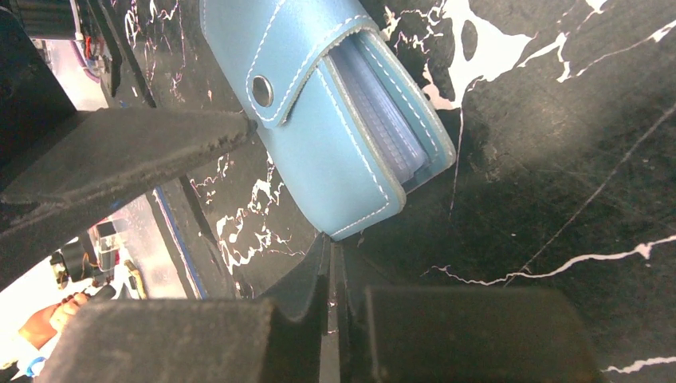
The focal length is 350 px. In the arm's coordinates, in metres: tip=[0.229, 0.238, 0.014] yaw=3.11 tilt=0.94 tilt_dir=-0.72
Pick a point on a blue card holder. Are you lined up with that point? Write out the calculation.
Blue card holder: pixel (355, 139)
Spot straight below the gripper: (344, 235)
Offset right in the image ≈ 0.039 m
Offset up in the image ≈ 0.051 m
Image right, in the arm's axes = (cos(yaw), sin(yaw)) = (cos(3.11), sin(3.11)) = (-1.000, 0.032)
Image up, in the arm's axes = (-sin(yaw), cos(yaw)) = (-0.032, -1.000)
Move = offset right · image right + offset up · image up = 0.039 · (-1.000, 0.032) + 0.051 · (-0.032, -1.000) = (-0.041, -0.050) m
Target = tip + move = (0.229, 0.238) + (-0.041, -0.050) = (0.188, 0.188) m
Length of the move = √((-0.041)² + (-0.050)²) = 0.065 m
Lined up (within 0.02 m)? 0.065 ≥ 0.02, so no
